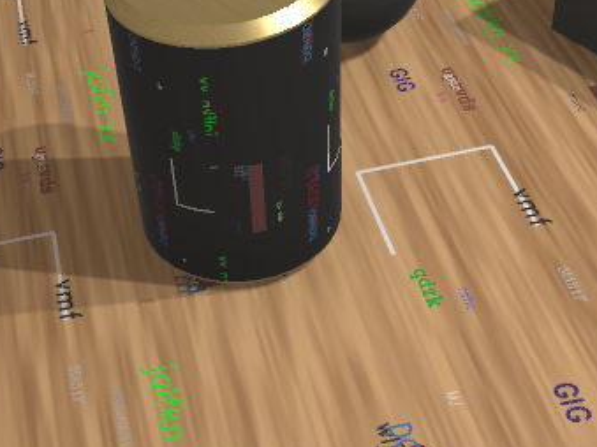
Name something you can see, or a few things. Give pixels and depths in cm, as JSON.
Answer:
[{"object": "can", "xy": [231, 90], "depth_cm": 35.8}]

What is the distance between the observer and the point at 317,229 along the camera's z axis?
0.417 m

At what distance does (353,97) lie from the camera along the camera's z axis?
1.625 ft

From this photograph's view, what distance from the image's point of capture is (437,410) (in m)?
0.381

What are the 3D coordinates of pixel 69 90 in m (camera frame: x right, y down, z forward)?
(-0.098, -0.058, 0.506)

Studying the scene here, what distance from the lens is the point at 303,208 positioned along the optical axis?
40.4 cm

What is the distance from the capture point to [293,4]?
0.352 m

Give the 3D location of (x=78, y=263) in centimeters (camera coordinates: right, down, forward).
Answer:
(-8.1, 1.5, 43.2)

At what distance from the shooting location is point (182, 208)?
39.7 cm

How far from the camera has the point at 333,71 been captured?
1.254 ft

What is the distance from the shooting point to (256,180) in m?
0.384
